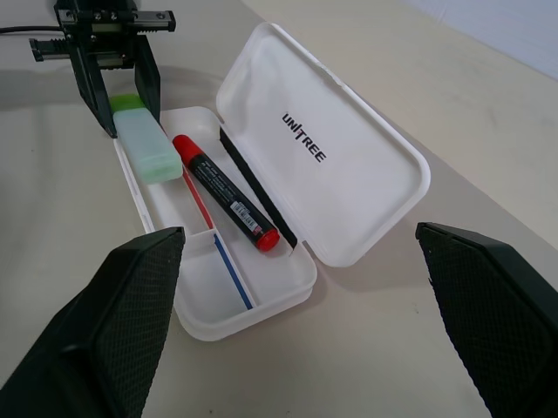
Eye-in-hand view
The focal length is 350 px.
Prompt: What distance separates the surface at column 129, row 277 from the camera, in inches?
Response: 2.6

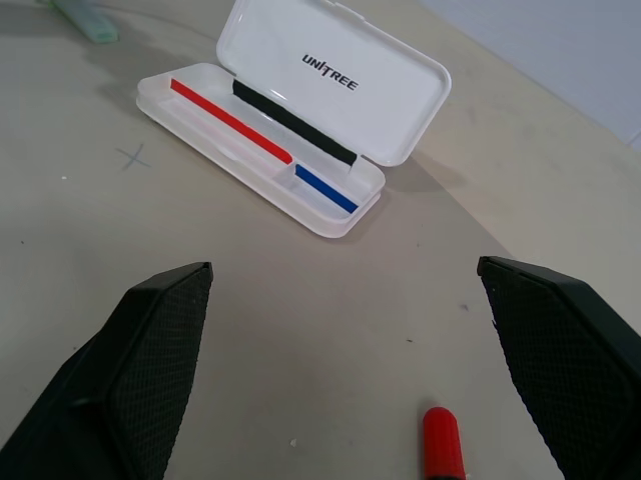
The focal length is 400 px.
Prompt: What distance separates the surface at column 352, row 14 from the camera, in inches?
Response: 12.5

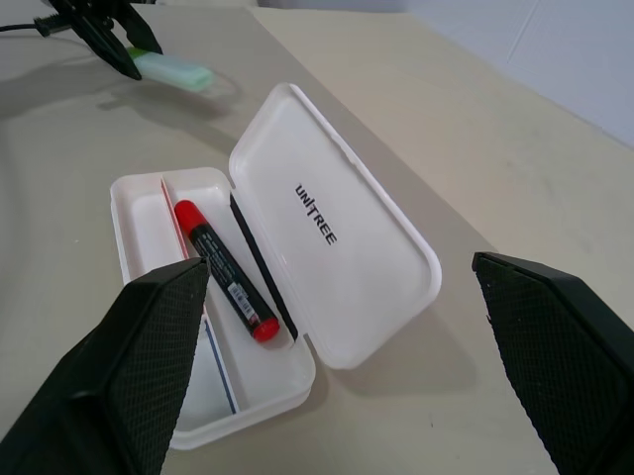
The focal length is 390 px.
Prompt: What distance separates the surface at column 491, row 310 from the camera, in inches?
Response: 3.7

